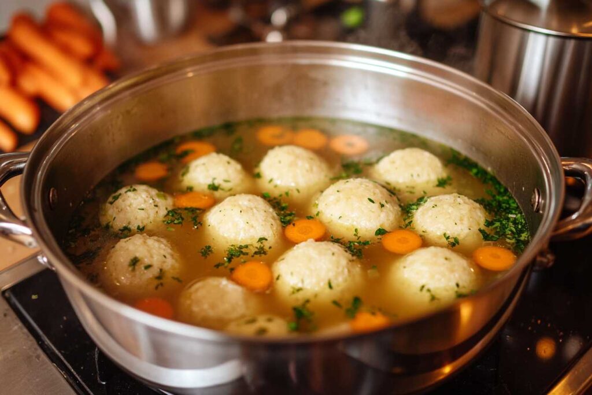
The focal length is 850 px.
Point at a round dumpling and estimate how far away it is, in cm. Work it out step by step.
Position in the image: (433, 276)
Endpoints: (387, 279), (478, 274)
Apparent span = √((478 − 387)² + (279 − 274)²) = 91 px
Actual span ≈ 5.2 cm
Distance = focal length × actual span ÷ apparent span = 850 × 5.2 ÷ 91 = 48.6 cm
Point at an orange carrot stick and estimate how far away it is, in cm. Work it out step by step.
Position in the image: (45, 50)
Endpoints: (11, 22), (81, 83)
Apparent span = √((81 − 11)² + (83 − 22)²) = 93 px
Actual span ≈ 8.3 cm
Distance = focal length × actual span ÷ apparent span = 850 × 8.3 ÷ 93 = 75.9 cm
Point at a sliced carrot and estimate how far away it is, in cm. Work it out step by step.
Position in the image: (401, 242)
Endpoints: (380, 241), (421, 241)
Apparent span = 421 − 380 = 41 px
Actual span ≈ 2.5 cm
Distance = focal length × actual span ÷ apparent span = 850 × 2.5 ÷ 41 = 51.8 cm
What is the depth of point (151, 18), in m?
0.84
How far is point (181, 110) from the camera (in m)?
0.61
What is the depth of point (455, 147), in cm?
60.7
